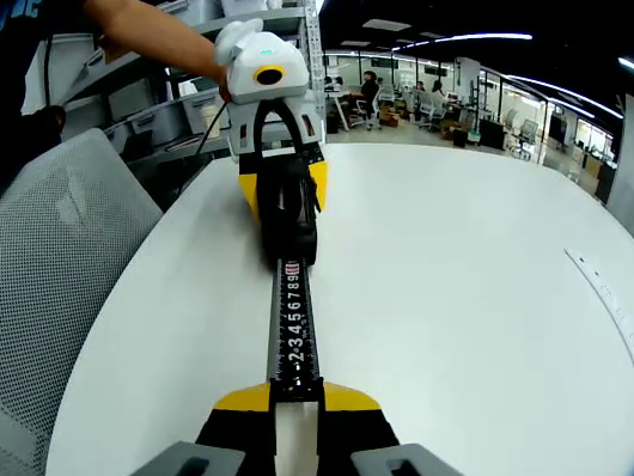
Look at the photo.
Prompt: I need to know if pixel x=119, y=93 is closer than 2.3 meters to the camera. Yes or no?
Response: Yes

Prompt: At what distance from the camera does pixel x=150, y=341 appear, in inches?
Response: 6.2 inches or so.

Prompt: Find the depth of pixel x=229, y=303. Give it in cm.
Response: 19.2 centimeters from the camera.

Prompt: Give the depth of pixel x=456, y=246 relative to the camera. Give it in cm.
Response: That's 24.0 centimeters.

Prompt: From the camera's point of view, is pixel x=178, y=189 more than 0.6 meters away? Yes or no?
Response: Yes

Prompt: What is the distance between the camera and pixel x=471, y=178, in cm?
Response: The depth is 41.0 centimeters.

